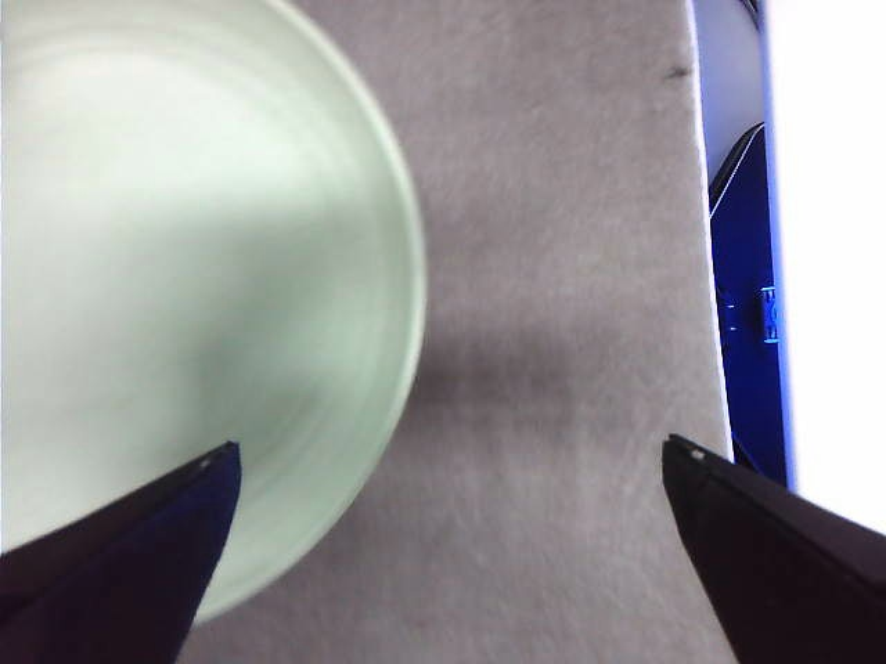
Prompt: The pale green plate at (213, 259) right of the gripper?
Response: No.

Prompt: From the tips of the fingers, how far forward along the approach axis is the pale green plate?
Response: 91 millimeters.

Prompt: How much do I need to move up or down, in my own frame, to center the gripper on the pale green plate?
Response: 21 millimeters up.

